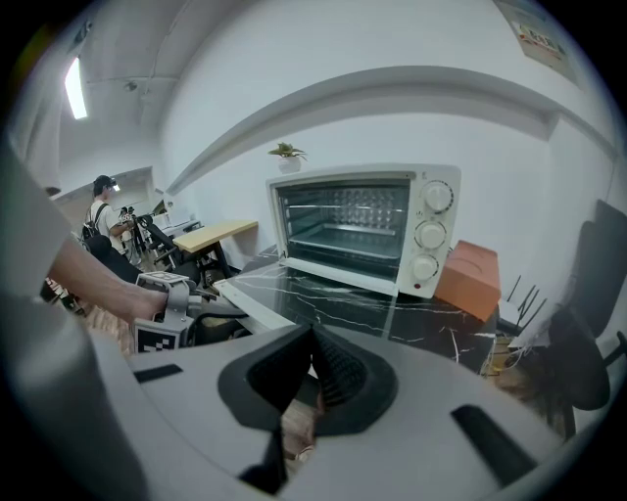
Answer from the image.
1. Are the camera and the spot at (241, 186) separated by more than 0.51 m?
Yep.
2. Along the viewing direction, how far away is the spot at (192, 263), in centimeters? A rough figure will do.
Around 112 cm.
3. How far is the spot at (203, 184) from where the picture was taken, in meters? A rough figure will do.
Depth: 1.50 m.
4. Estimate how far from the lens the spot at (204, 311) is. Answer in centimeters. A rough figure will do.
Estimated at 18 cm.
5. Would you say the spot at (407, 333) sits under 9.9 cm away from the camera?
Nope.
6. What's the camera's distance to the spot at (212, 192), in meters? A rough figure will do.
Close to 1.46 m.
